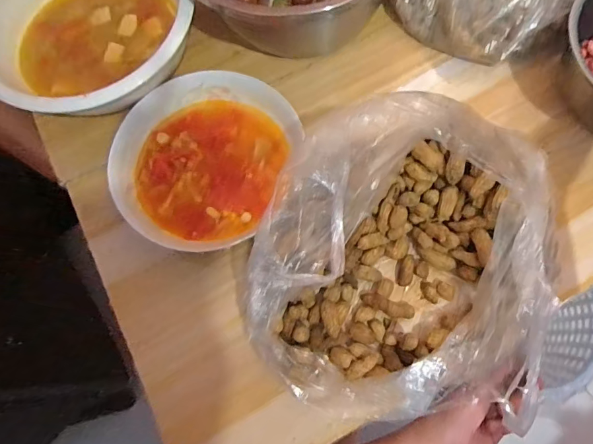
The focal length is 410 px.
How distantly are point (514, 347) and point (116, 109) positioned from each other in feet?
1.37

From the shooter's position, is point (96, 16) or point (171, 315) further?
point (96, 16)

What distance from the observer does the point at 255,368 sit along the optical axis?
0.37m

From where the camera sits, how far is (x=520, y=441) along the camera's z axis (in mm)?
747

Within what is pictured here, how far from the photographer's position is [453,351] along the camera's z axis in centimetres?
31.3

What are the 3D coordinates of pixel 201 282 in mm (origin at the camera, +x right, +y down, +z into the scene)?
(-89, 59, 404)

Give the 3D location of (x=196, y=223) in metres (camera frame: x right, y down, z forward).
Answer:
(-0.092, 0.002, 0.400)

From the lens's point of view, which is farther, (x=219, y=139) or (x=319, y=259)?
(x=219, y=139)

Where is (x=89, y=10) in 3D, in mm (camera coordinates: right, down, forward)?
(-221, -230, 481)

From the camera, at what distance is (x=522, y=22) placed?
39.2 cm

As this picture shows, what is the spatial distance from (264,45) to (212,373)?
340mm

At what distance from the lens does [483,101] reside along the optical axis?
16.28 inches

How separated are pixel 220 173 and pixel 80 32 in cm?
22.9

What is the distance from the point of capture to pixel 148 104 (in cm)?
42.7

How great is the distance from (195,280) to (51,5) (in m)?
0.34

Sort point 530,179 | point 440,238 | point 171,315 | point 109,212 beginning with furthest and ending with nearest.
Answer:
point 109,212, point 171,315, point 440,238, point 530,179

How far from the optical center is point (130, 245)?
1.411 ft

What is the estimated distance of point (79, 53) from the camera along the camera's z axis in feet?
1.54

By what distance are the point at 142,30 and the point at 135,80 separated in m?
0.10

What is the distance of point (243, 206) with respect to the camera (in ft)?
1.31

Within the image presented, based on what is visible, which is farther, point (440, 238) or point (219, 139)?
point (219, 139)

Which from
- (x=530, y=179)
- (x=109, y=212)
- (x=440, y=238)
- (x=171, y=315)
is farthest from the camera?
(x=109, y=212)

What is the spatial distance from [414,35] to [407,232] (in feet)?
0.75
